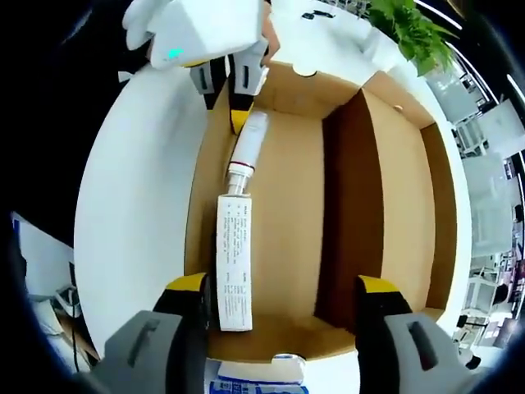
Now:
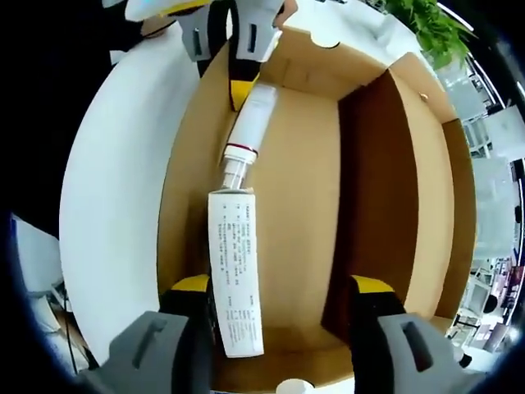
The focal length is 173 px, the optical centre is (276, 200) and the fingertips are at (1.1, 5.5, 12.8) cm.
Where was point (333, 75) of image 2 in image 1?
[314, 98]
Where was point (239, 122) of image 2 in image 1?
[239, 144]
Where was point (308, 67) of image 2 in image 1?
[293, 94]
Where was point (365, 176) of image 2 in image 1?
[344, 183]
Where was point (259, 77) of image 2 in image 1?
[253, 106]
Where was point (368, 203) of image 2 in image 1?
[347, 206]
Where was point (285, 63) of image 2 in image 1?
[273, 92]
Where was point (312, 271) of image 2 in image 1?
[302, 265]
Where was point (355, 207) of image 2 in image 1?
[337, 210]
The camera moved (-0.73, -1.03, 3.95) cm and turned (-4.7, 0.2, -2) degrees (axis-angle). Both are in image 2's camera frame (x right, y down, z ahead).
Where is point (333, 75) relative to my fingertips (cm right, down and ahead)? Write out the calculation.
In image 1: (314, 98)
Lens distortion: too large to triangulate
Estimated depth: about 14.8 cm
Right of the camera: about 6.4 cm
Down from the camera: about -14.0 cm
Offset = (right, down, depth) - fingertips = (6.4, -14.0, 14.8) - (1.1, 5.5, 12.8) = (5.3, -19.5, 2.0) cm
If I closed now, would that point be between the fingertips? no
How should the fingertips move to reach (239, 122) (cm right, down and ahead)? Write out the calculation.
In image 1: (239, 144)
Lens distortion: small
Without the rotation = (239, 144) rotated by (4.7, -0.2, 2) degrees = (239, 126)
Parallax in y = 126 - 122 = 4 px, too small to triangulate
Estimated depth: about 14.1 cm
Right of the camera: about -3.2 cm
Down from the camera: about -6.9 cm
Offset = (right, down, depth) - fingertips = (-3.2, -6.9, 14.1) - (1.1, 5.5, 12.8) = (-4.3, -12.4, 1.3) cm
If I closed now, would that point be between the fingertips? no
